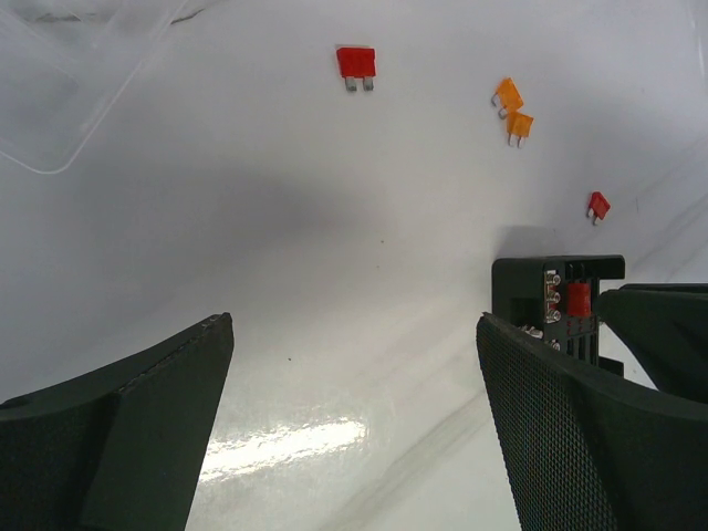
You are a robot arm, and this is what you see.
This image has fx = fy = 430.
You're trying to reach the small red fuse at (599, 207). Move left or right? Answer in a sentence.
The small red fuse at (599, 207) is positioned to the gripper's right.
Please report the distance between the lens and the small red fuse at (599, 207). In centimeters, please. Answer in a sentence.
The camera's distance to the small red fuse at (599, 207) comes out to 30.9 centimeters.
